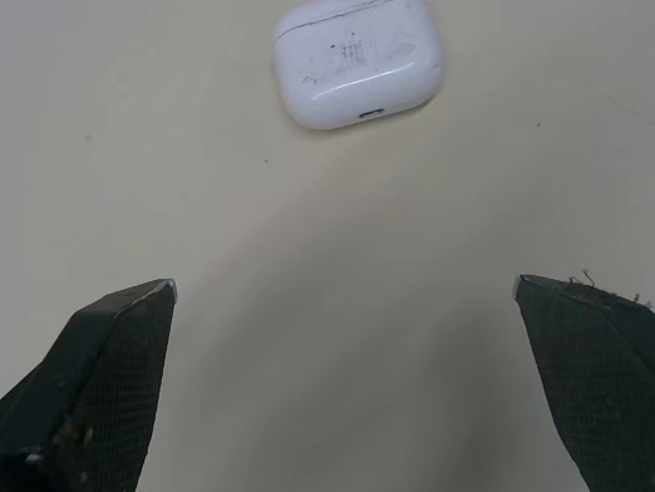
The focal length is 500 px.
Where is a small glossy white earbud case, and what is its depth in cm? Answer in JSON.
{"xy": [360, 57], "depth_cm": 14.3}
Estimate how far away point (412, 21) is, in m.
0.143
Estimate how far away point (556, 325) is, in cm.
8.5
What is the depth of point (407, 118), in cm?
15.0
